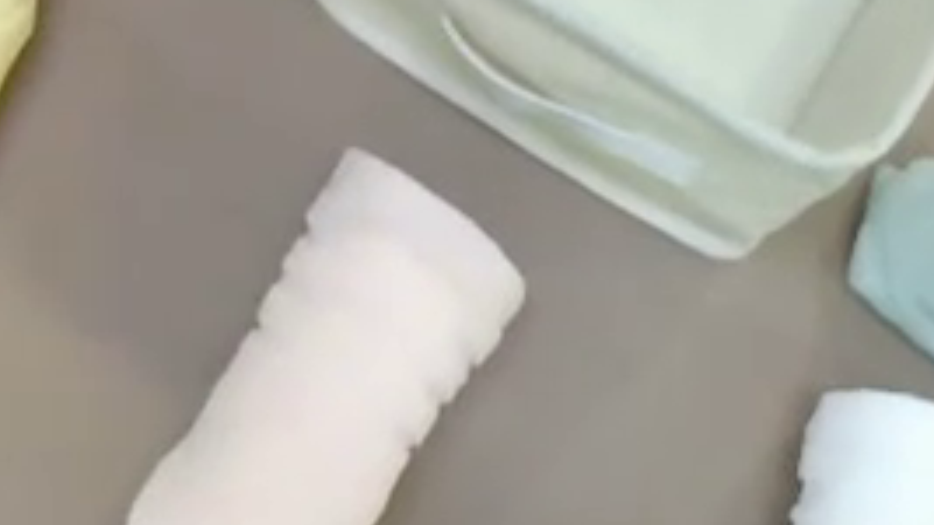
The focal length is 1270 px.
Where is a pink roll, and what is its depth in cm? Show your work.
Location: (393, 299)
Edges: (205, 412), (377, 518)
Size in pixels = sqrt((377 - 205)**2 + (518 - 412)**2) = 202 px
Real size ~ 7.0 cm
Distance from the camera = focal length * real size / size in pixels = 1270 * 7.0 / 202 = 44.0 cm
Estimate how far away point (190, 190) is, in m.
0.48
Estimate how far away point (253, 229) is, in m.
0.49
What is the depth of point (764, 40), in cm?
52.8
